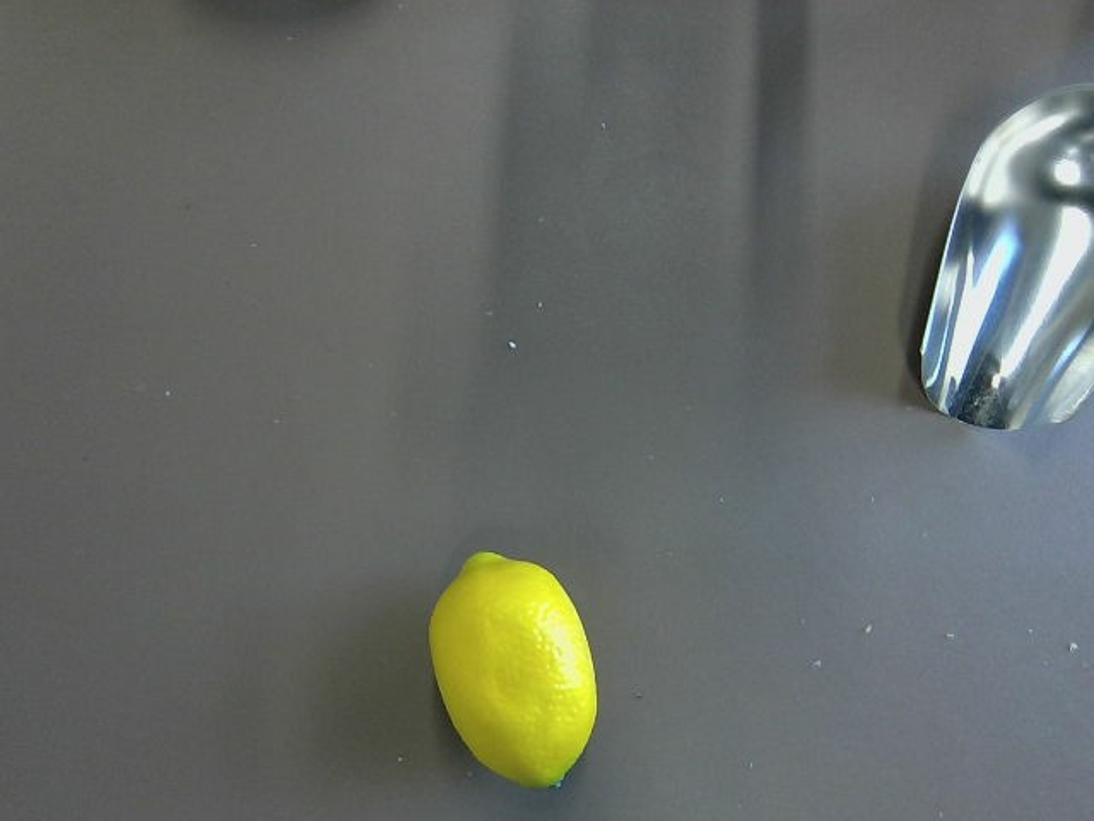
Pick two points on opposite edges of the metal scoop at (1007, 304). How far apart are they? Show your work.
True span ≈ 13.6 cm
Opposite edges: (1007, 118), (1007, 428)
Span in the image = 428 - 118 = 310 px
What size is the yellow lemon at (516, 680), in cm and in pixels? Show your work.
True span ≈ 9.0 cm
Opposite edges: (485, 553), (543, 785)
Span in the image = sqrt((543 - 485)^2 + (785 - 553)^2) = 239 px
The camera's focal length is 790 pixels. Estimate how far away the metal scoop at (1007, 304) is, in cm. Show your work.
Depth = focal length * true span / span in the image = 790 * 13.6 / 310 = 34.7 cm
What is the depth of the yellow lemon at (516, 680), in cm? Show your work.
Depth = focal length * true span / span in the image = 790 * 9.0 / 239 = 29.7 cm
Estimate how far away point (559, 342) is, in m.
0.374
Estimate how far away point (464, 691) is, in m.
0.296
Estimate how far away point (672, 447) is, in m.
0.364
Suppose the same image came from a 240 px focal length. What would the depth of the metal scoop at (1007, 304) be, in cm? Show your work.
Depth = focal length * true span / span in the image = 240 * 13.6 / 310 = 10.5 cm
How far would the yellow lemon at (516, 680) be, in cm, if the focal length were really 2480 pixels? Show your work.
Depth = focal length * true span / span in the image = 2480 * 9.0 / 239 = 93.4 cm
